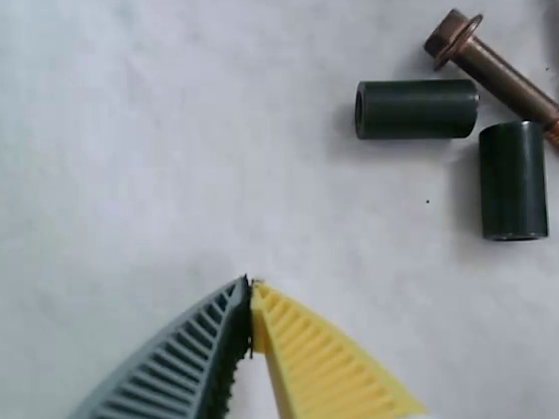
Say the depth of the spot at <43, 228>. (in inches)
Roughly 6.3 inches
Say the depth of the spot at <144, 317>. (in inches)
Roughly 6.1 inches
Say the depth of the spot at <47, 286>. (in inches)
Roughly 6.2 inches
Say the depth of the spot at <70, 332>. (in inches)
Roughly 6.1 inches
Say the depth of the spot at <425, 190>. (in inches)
Roughly 6.2 inches
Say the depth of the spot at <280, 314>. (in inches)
Roughly 4.7 inches
